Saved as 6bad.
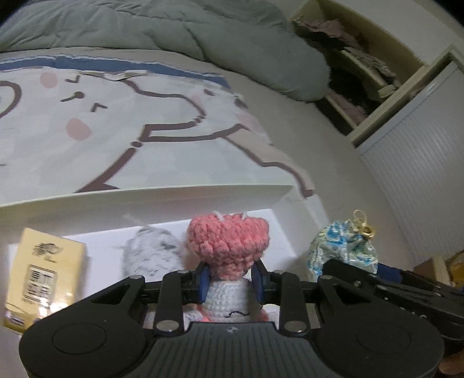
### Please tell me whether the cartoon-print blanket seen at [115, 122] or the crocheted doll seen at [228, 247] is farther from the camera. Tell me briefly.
The cartoon-print blanket is more distant.

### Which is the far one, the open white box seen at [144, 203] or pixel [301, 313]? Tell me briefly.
Farther: the open white box seen at [144, 203]

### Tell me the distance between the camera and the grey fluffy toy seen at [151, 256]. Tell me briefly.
Its depth is about 134 millimetres.

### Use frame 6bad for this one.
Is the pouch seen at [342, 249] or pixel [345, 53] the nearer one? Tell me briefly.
The pouch seen at [342, 249] is nearer the lens.

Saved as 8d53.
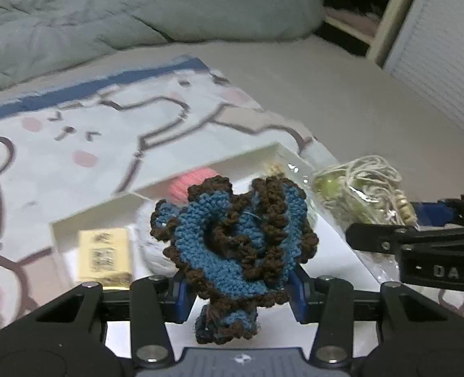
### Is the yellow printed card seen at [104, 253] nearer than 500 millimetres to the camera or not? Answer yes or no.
Yes.

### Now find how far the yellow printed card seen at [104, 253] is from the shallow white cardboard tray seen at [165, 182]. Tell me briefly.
Somewhere around 104 millimetres.

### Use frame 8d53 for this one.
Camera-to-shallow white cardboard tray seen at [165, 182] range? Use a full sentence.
The shallow white cardboard tray seen at [165, 182] sits about 330 millimetres away.

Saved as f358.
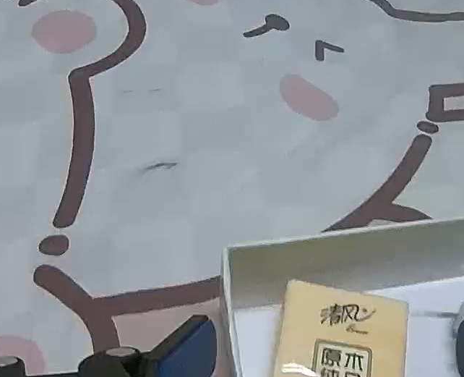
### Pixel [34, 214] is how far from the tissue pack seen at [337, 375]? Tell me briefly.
165 millimetres

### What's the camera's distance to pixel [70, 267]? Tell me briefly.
Depth: 246 millimetres.

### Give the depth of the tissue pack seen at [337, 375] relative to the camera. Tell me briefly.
Maybe 197 millimetres.

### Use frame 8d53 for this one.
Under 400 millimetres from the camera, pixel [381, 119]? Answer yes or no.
No.

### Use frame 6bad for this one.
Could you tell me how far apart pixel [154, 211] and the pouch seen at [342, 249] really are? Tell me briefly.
approx 168 millimetres

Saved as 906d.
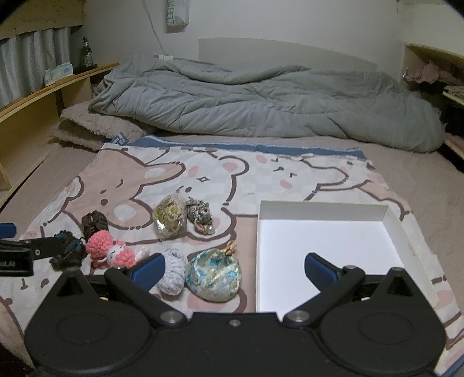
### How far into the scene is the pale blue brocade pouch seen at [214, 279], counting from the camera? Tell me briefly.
319 millimetres or so.

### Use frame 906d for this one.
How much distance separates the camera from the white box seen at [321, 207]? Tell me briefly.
I'd say 440 millimetres.

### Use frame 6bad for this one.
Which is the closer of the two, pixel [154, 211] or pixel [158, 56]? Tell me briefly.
Pixel [154, 211].

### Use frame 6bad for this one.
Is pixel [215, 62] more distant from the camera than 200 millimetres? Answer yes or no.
Yes.

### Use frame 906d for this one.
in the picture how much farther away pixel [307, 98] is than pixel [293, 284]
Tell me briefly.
It's 506 millimetres farther away.

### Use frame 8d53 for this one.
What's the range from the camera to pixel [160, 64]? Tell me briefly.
The depth is 648 millimetres.

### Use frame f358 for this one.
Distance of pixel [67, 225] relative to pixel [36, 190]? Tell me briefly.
I'd say 28 millimetres.

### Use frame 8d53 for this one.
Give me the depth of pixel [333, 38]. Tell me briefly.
Close to 1083 millimetres.

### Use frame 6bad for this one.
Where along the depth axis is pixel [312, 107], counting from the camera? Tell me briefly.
912 millimetres from the camera.

